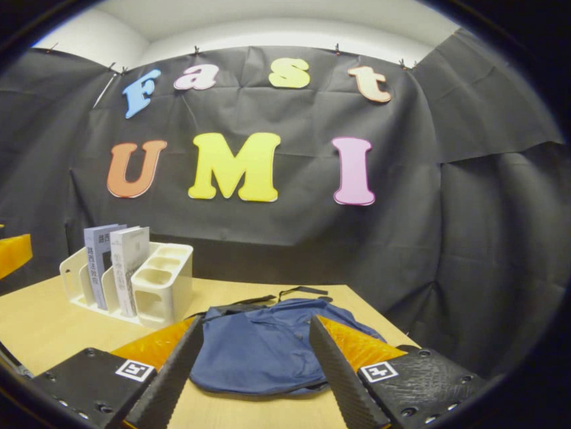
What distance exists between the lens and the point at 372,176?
78.2cm

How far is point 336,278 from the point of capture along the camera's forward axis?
836 mm

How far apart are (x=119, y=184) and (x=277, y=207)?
74.8 cm

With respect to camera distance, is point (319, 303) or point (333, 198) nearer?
point (319, 303)

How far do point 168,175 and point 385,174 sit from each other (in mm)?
874

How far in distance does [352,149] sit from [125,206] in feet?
3.256

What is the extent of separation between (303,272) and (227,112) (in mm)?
809

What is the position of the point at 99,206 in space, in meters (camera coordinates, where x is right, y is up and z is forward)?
(-0.895, 0.084, 0.783)

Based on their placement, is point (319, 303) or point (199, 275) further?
point (199, 275)

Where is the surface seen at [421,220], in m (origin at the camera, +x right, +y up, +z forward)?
(0.552, -0.008, 0.761)

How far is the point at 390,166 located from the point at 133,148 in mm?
1137

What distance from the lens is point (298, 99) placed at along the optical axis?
0.839 meters

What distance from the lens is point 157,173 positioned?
81.1 centimetres

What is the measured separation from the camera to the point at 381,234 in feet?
2.613

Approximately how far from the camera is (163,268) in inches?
19.78

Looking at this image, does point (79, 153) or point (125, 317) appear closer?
point (125, 317)

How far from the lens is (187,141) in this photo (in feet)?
2.699

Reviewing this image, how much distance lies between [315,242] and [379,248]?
265mm

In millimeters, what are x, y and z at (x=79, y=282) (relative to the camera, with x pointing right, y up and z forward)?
(-601, -207, 392)

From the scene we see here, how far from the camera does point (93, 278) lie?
1.224 feet

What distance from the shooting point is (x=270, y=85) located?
84.3 centimetres
